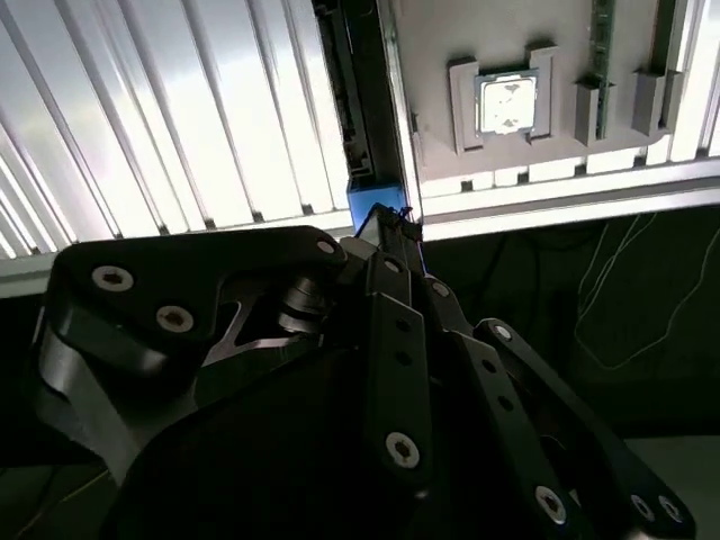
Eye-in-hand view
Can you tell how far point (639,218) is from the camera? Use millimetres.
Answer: 1198 mm.
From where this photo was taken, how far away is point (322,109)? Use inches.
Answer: 11.7 in.
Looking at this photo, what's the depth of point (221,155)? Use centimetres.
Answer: 31.8 cm.
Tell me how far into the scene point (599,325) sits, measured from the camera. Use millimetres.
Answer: 1377 mm.
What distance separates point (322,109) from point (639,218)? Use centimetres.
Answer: 119.7 cm.
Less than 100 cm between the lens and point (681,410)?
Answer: No.
